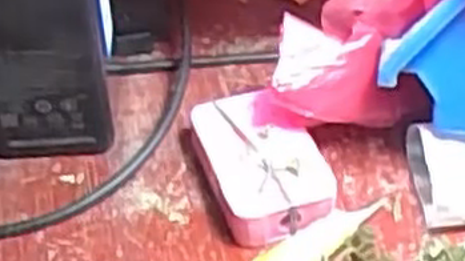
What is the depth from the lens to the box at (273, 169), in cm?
41.5
